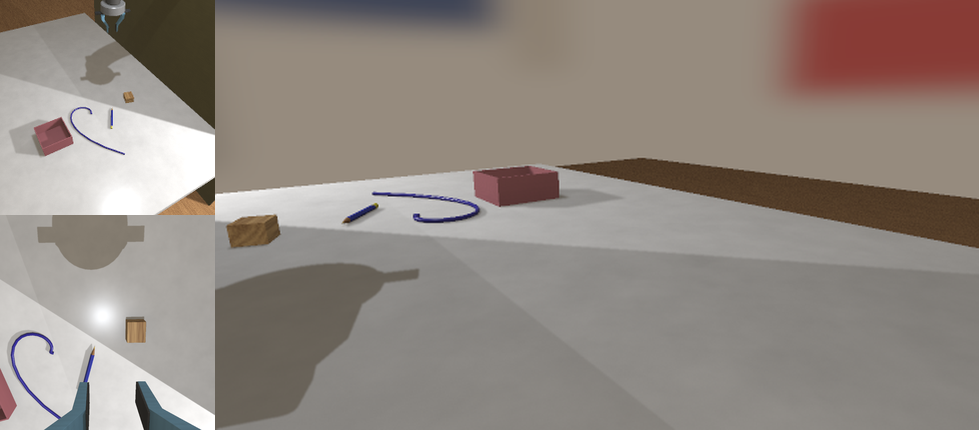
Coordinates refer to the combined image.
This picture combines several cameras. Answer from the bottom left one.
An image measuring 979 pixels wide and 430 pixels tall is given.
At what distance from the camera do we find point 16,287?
0.421 m

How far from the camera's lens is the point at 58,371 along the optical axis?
1.544ft

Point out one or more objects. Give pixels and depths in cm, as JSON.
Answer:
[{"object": "block", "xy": [135, 330], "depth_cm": 42.8}, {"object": "pencil", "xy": [89, 366], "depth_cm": 46.2}]

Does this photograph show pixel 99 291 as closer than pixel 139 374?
Yes

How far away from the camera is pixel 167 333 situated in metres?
0.463

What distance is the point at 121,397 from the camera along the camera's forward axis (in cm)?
49.4

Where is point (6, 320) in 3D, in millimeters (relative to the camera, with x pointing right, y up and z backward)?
(-224, 5, -436)

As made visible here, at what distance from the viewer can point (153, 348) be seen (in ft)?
1.539

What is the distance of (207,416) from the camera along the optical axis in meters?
0.518

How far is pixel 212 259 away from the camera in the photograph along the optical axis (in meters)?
0.430

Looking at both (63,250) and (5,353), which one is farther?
(5,353)

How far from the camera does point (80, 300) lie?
0.435 meters

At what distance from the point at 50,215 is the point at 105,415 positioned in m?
0.469

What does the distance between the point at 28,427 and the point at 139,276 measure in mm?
456

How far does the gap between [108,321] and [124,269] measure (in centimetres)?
11.6

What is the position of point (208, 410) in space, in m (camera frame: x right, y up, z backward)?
(0.247, -0.217, -0.514)

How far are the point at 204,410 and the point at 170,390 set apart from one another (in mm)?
103
